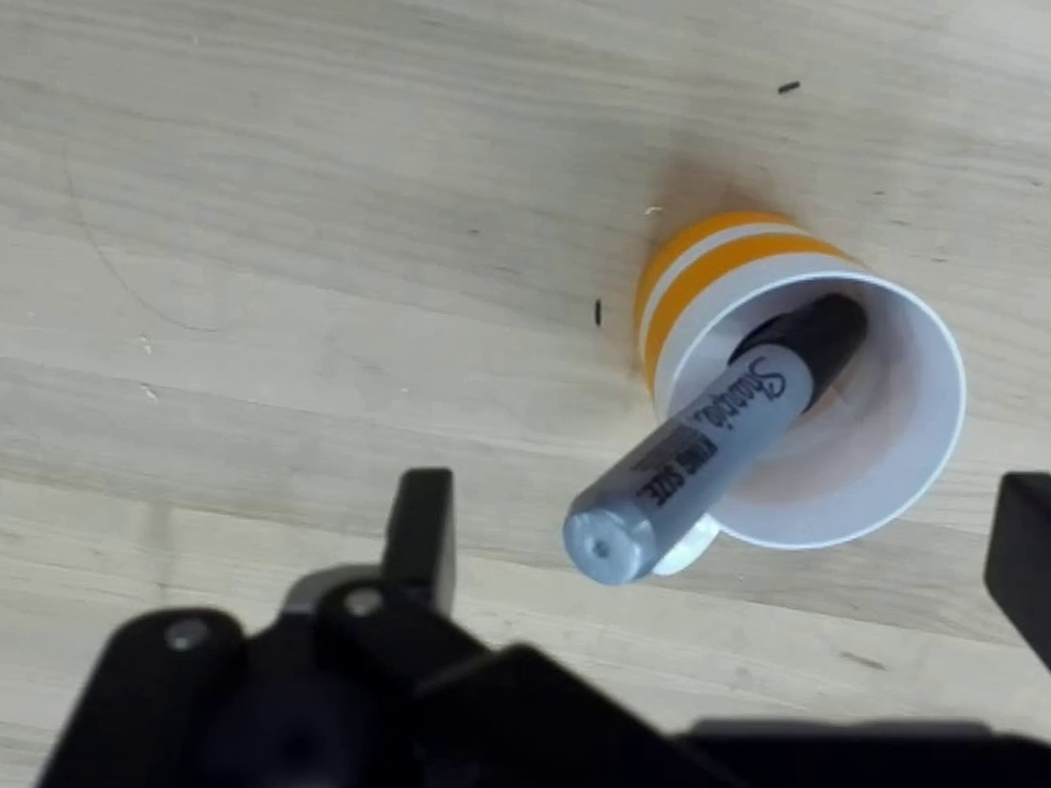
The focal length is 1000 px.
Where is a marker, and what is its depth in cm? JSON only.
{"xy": [658, 490], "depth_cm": 19.8}
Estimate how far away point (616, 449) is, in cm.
33.1
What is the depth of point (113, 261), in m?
0.30
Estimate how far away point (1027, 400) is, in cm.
33.1
